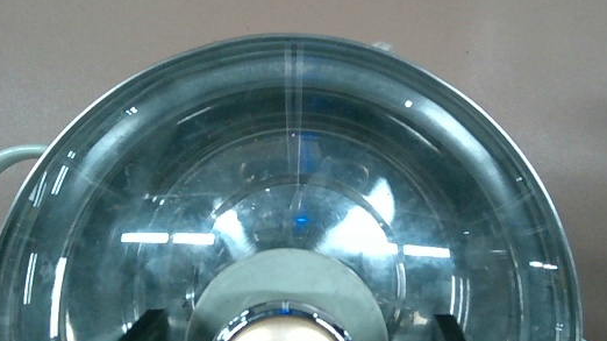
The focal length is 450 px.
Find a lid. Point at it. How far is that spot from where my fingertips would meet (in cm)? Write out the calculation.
Where the fingertips would meet: pixel (300, 338), depth ~ 16.4 cm
Lid: pixel (251, 163), depth ~ 19.6 cm
Ahead = object depth - fingertip depth = 19.6 - 16.4 = 3.2 cm
Right of the fingertips ~ -2.3 cm
Down from the fingertips ~ -6.4 cm
Total distance = sqrt(ahead**2 + right**2 + down**2) = sqrt(3.2**2 + (-2.3)**2 + (-6.4)**2) = 7.5 cm
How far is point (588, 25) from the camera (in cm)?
33.7
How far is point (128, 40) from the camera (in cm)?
32.4
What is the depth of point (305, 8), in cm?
33.0
